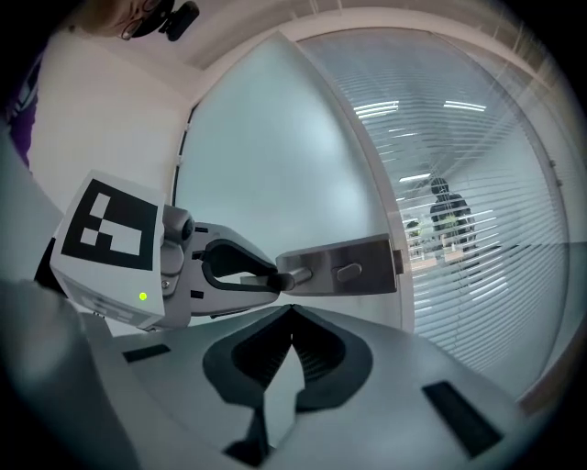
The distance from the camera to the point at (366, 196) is 31.7 centimetres.
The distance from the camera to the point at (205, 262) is 11.8 centimetres.
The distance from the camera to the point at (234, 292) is 12.1 centimetres.
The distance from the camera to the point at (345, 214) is 33.6 centimetres.
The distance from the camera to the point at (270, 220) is 41.6 centimetres.
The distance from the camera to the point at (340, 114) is 34.8 centimetres.
